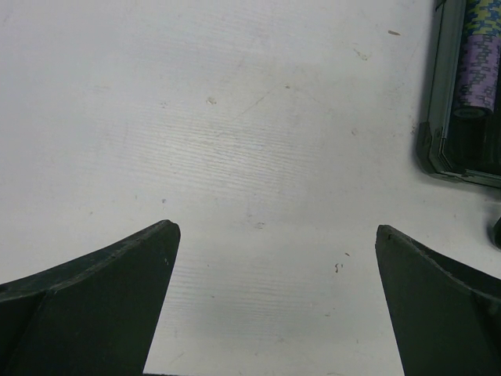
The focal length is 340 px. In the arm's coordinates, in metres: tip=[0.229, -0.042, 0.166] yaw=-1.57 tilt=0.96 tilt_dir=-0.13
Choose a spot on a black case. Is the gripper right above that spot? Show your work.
Black case: at (474, 152)
Going straight down, the gripper lands at: (249, 221)
Offset right in the picture ≈ 0.211 m
Offset up in the picture ≈ 0.068 m
Picture right, in the arm's axes = (cos(yaw), sin(yaw)) = (cos(-1.57), sin(-1.57)) = (0.001, -1.000)
Picture up, in the arm's axes = (-sin(yaw), cos(yaw)) = (1.000, 0.001)
Move = offset right · picture right + offset up · picture up = 0.211 · (0.001, -1.000) + 0.068 · (1.000, 0.001) = (0.068, -0.211) m
Target = tip + move = (0.229, -0.042) + (0.068, -0.211) = (0.297, -0.253) m
Length of the move = √(0.068² + (-0.211)²) = 0.222 m
Lined up (within 0.02 m)? 0.222 ≥ 0.02, so no
